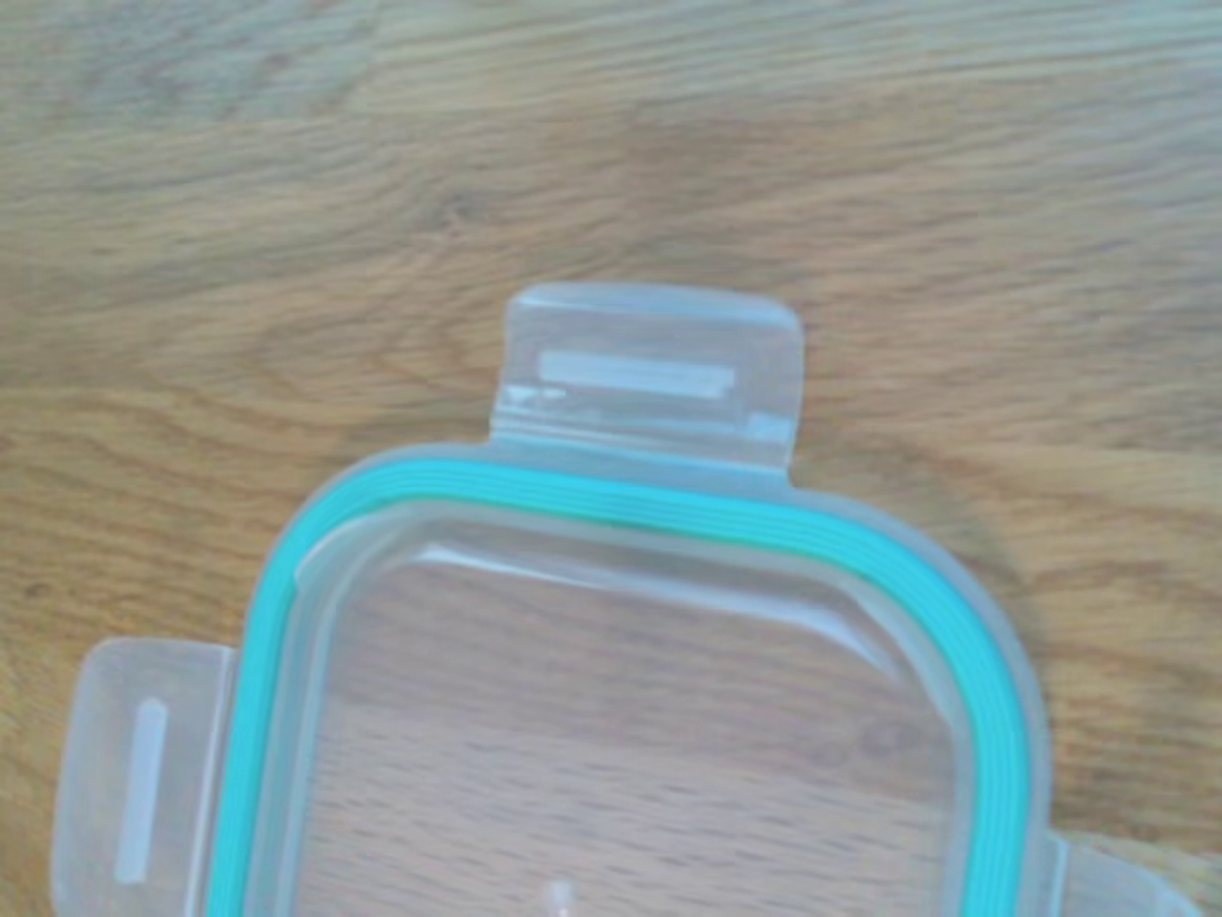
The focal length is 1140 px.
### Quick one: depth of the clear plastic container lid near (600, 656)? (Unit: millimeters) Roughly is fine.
175 mm

